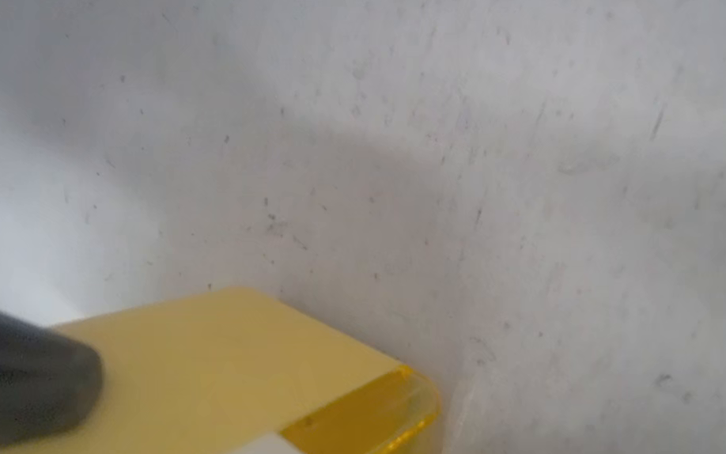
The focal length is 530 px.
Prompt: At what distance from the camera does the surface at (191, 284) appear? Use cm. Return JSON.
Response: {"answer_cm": 14.4}

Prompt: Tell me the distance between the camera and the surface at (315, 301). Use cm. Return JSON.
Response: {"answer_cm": 11.9}

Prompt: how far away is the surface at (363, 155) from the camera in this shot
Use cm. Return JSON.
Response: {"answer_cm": 11.1}

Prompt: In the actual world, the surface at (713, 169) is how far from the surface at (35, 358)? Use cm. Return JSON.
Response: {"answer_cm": 10.0}

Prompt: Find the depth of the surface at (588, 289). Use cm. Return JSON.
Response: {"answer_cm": 8.4}

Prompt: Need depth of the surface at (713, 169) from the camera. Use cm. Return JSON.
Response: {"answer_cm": 7.5}

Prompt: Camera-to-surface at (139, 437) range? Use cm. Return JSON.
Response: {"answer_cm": 7.5}

